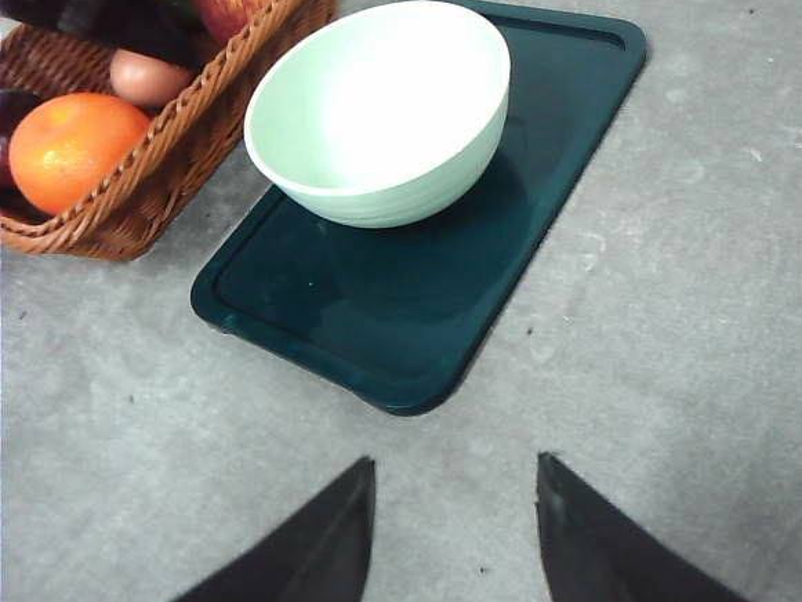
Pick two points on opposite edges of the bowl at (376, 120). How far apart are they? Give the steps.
Real size ≈ 12.7 cm
Opposite edges: (246, 114), (505, 114)
Size in pixels = 505 − 246 = 259 px
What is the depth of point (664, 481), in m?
0.24
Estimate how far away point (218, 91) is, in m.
0.34
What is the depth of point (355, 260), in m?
0.33
